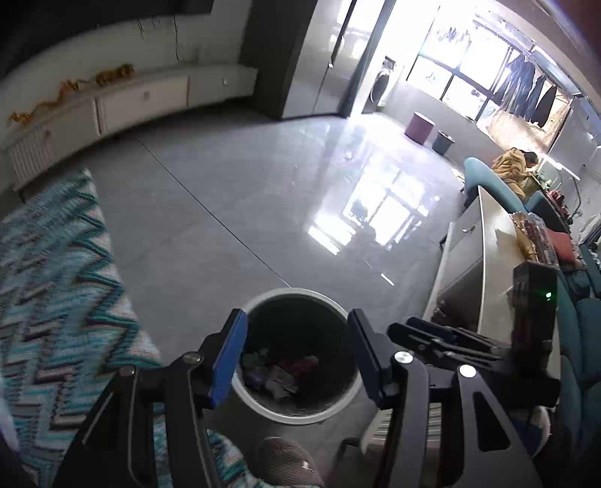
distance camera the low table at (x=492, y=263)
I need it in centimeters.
44.9 cm
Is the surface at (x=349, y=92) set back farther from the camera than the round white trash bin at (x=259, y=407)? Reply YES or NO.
YES
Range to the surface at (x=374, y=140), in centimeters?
189.8 cm
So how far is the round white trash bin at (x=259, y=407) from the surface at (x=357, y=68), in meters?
2.562 m
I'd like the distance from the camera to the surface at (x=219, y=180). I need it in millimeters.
980 mm
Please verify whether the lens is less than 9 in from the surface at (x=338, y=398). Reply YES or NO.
NO
